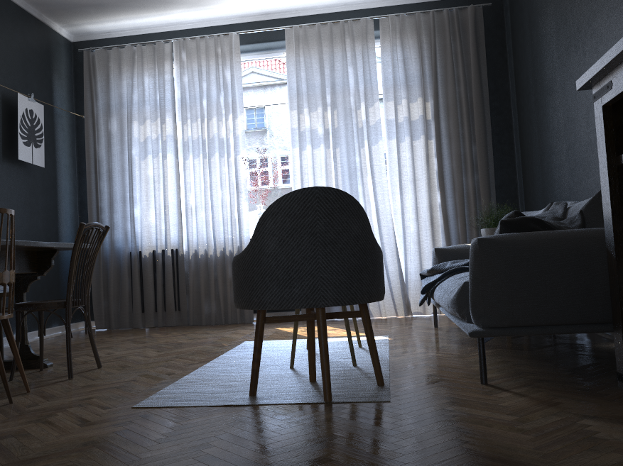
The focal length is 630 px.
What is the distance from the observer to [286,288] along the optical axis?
239cm

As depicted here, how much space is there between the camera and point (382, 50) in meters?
5.86

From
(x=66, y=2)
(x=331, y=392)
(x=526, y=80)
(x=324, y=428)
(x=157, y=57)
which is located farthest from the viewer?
(x=157, y=57)

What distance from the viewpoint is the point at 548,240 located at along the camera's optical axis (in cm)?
249

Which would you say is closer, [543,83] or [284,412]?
[284,412]

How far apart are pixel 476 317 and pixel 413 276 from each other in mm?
3176

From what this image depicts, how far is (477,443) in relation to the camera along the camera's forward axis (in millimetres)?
1754

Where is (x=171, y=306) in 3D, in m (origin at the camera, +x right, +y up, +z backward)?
(-1.33, -0.70, -5.97)

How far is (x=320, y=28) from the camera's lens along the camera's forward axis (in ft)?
19.3

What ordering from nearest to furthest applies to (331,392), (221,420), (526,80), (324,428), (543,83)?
(324,428)
(221,420)
(331,392)
(543,83)
(526,80)

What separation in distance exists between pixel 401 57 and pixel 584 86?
11.8ft

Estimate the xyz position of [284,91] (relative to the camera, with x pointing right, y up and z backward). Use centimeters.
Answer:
(-27, 143, -635)

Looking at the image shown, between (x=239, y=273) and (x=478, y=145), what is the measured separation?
12.3 ft

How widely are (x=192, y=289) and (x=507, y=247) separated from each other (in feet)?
13.0

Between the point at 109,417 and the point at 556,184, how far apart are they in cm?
352

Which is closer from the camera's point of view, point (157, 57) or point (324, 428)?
point (324, 428)

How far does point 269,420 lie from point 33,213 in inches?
164

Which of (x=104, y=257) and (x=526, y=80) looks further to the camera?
(x=104, y=257)

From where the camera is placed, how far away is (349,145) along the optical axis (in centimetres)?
581

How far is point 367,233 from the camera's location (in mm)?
2492

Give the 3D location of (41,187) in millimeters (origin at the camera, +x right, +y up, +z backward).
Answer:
(-2457, 414, -5667)

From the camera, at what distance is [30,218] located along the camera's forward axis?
215 inches

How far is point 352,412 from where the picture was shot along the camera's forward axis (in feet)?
7.18
